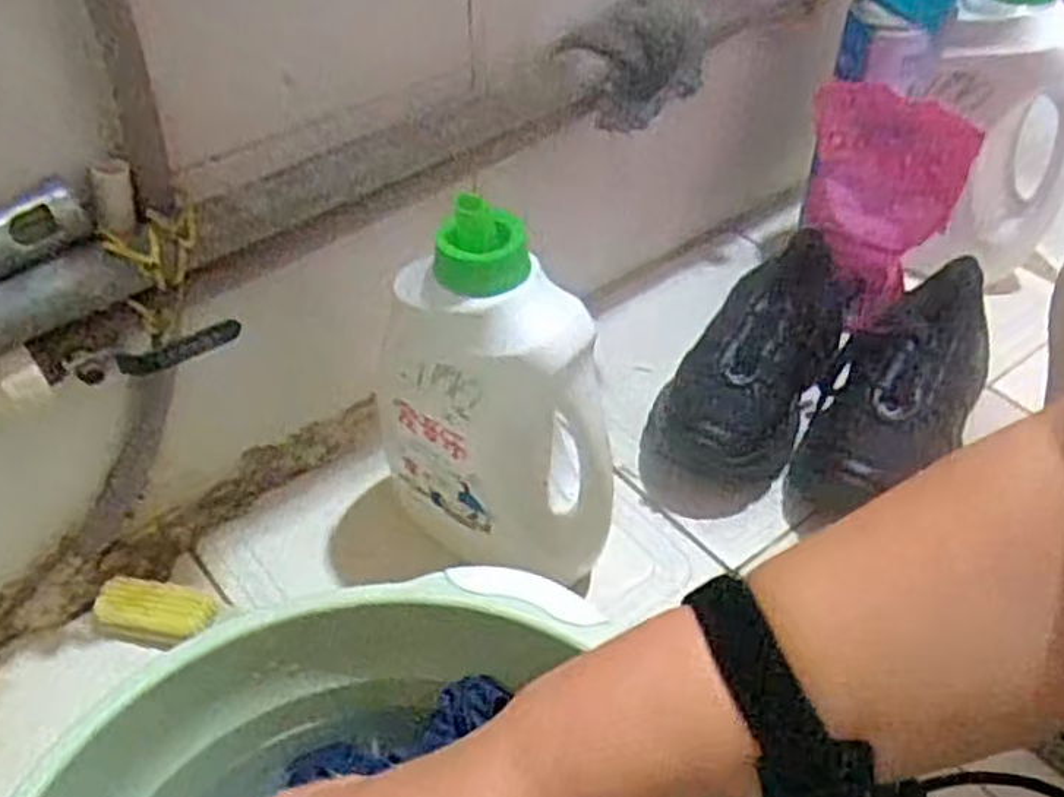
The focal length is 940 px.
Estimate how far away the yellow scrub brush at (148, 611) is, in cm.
66.6
